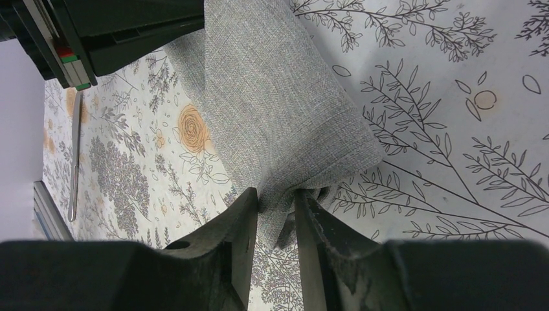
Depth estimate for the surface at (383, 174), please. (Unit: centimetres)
13.8 centimetres

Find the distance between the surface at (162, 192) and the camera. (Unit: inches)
10.6 inches

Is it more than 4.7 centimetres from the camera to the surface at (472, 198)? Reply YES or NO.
YES

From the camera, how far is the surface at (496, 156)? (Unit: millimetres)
110 millimetres

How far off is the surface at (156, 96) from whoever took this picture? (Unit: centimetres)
25.4 centimetres

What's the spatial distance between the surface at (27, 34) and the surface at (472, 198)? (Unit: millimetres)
208 millimetres

